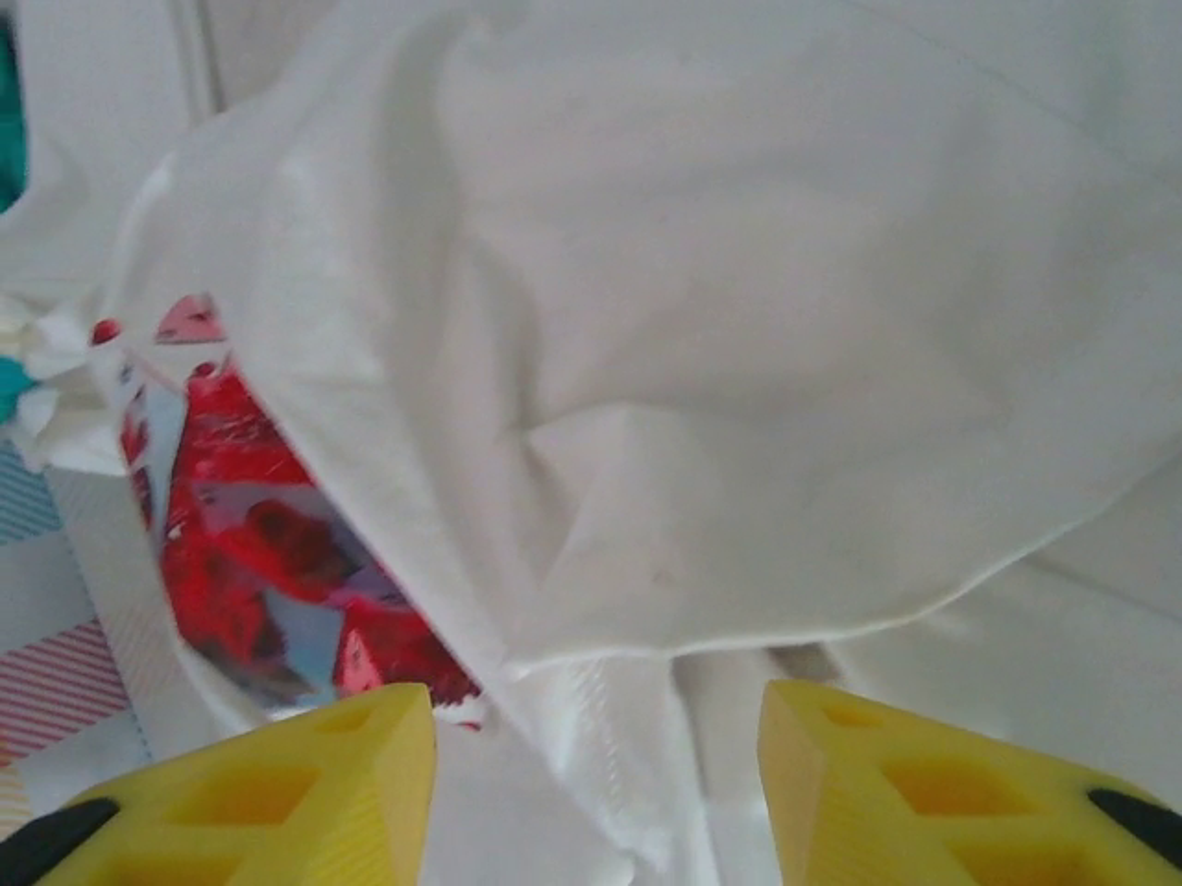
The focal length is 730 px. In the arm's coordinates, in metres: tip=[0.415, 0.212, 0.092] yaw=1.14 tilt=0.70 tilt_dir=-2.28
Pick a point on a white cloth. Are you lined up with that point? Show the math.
White cloth: at (704, 323)
Spot straight below the gripper: (815, 540)
Offset right in the image ≈ -0.031 m
Offset up in the image ≈ 0.041 m
Image right, in the arm's axes = (cos(yaw), sin(yaw)) = (cos(1.14), sin(1.14)) = (0.418, 0.909)
Image up, in the arm's axes = (-sin(yaw), cos(yaw)) = (-0.909, 0.418)
Move = offset right × image right + offset up × image up = -0.031 × (0.418, 0.909) + 0.041 × (-0.909, 0.418) = (-0.050, -0.011) m
Target = tip + move = (0.415, 0.212) + (-0.050, -0.011) = (0.365, 0.201) m
Distance to move = √((-0.050)² + (-0.011)²) = 0.051 m
Lined up (within 0.02 m)? 0.051 ≥ 0.02, so no
